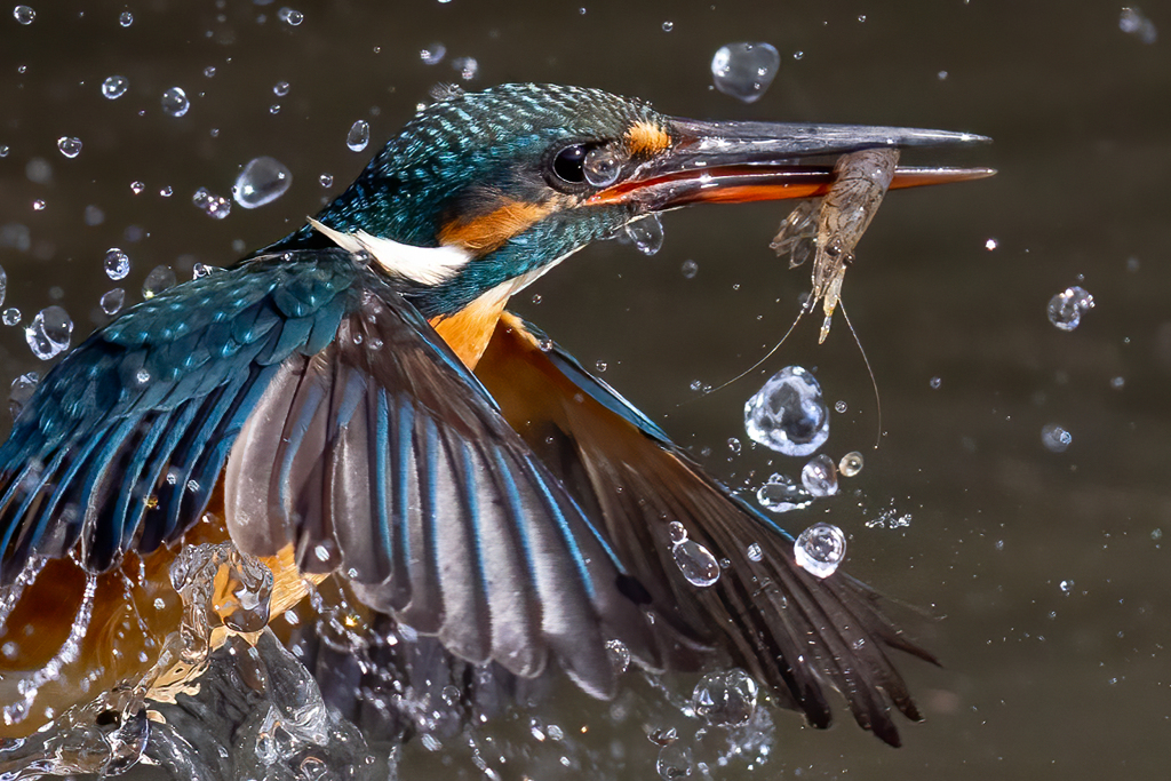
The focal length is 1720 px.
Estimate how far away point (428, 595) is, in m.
0.16
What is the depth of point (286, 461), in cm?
16.8
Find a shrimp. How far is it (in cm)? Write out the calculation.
Position in the image: (835, 224)
Edges: (797, 315), (873, 149)
Apparent size = sqrt((873 - 797)^2 + (315 - 149)^2) = 183 px
Actual size ≈ 2.2 cm
Distance = focal length * actual size / apparent size = 1720 * 2.2 / 183 = 20.7 cm
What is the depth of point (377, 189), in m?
0.21
